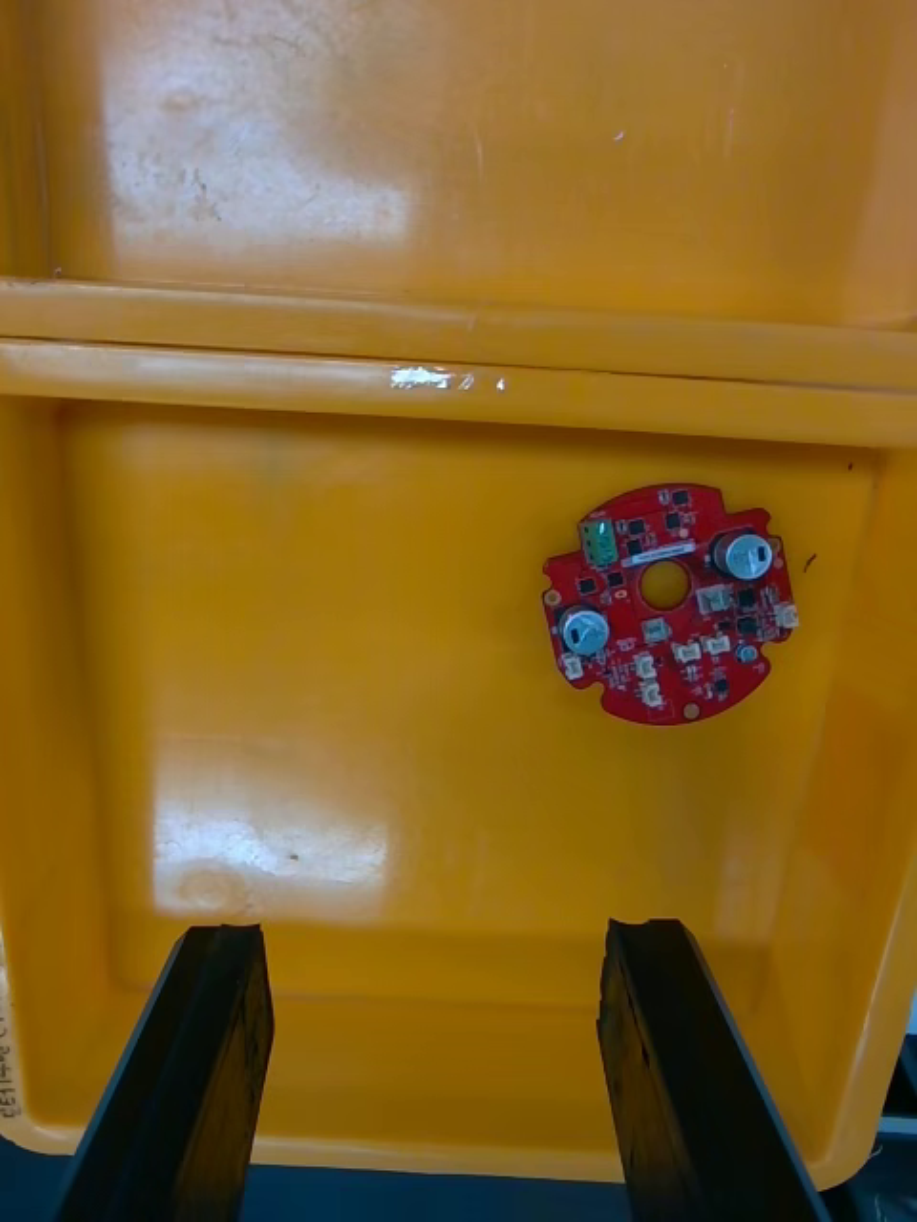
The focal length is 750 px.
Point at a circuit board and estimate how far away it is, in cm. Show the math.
Pixel: (669, 602)
Endpoints: (550, 634), (787, 575)
Size in pixels = √((787 - 550)² + (634 - 575)²) = 244 px
True size ≈ 9.1 cm
Depth = focal length × true size / size in pixels = 750 × 9.1 / 244 = 28.0 cm
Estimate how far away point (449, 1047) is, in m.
0.33
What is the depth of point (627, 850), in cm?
32.3
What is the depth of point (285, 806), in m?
0.32
